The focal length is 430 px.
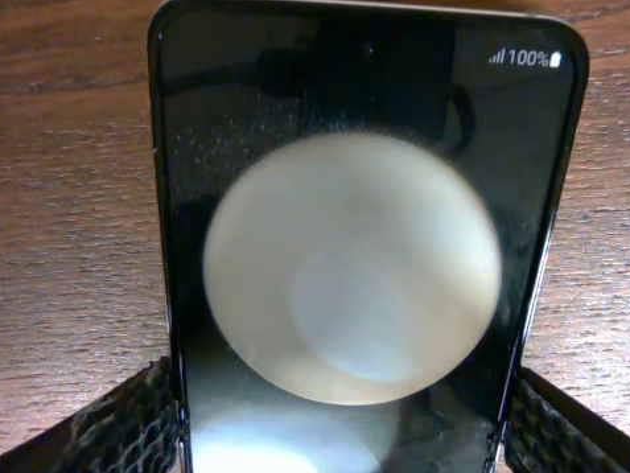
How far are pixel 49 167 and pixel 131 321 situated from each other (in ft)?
0.120

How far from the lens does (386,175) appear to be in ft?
0.238

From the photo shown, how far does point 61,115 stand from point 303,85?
0.161 ft

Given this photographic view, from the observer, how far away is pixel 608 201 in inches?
3.20

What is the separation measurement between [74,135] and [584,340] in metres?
0.116

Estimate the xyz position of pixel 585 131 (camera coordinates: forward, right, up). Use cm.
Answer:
(7.8, 5.2, 2.0)

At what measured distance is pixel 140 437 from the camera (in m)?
0.080

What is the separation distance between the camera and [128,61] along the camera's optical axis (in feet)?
0.269

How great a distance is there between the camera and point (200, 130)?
0.253ft

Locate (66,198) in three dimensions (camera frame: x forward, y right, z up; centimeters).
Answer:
(9.2, -5.1, 0.8)

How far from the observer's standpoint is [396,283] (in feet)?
0.250

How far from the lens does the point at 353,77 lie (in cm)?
7.2

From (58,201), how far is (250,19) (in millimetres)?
55

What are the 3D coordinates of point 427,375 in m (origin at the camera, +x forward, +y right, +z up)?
(0.082, 0.022, -0.027)

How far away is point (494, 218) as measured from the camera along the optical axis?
0.255ft

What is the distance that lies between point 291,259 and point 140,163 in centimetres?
3.7

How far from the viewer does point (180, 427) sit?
96mm
